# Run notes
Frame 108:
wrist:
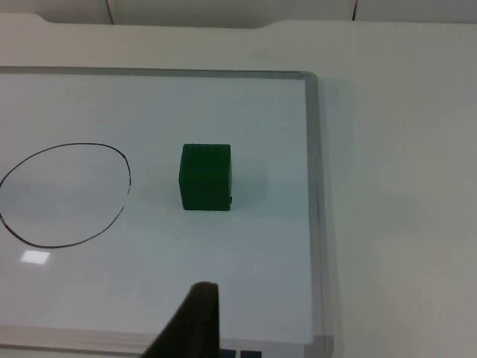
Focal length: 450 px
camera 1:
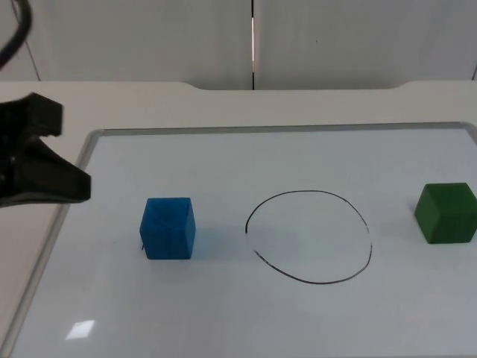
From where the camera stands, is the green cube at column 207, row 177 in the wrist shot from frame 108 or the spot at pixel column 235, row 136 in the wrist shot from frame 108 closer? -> green cube at column 207, row 177 in the wrist shot from frame 108
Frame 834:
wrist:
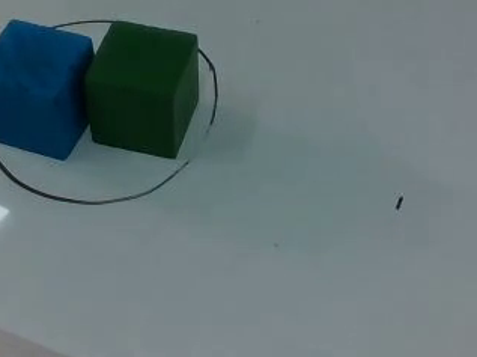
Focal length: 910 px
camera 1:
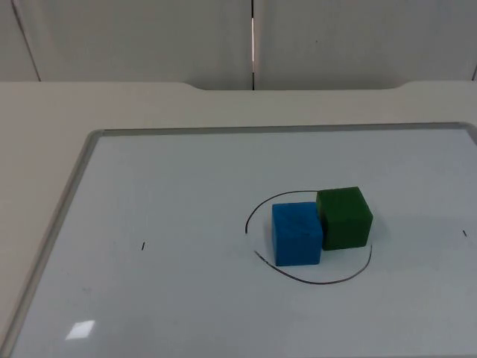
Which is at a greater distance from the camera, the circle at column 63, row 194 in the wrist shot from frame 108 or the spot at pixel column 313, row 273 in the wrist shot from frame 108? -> circle at column 63, row 194 in the wrist shot from frame 108
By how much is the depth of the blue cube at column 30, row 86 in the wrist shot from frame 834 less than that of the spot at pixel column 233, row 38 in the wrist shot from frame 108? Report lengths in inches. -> 8.6
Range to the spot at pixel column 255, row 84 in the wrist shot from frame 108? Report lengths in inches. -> 23.6
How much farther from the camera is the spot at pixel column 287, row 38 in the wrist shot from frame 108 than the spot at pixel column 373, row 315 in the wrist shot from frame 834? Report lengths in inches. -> 9.3
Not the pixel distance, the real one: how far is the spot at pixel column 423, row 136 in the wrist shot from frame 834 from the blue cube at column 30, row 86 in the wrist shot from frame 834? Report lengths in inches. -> 8.5
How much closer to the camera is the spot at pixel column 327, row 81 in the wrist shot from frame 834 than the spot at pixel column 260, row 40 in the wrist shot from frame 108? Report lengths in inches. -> 5.3
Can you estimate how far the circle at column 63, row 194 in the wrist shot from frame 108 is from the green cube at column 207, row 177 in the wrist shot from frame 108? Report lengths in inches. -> 6.7
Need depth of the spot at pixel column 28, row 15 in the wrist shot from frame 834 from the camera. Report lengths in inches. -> 22.8
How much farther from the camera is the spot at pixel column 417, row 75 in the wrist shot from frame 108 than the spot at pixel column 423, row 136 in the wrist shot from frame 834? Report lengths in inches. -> 3.6
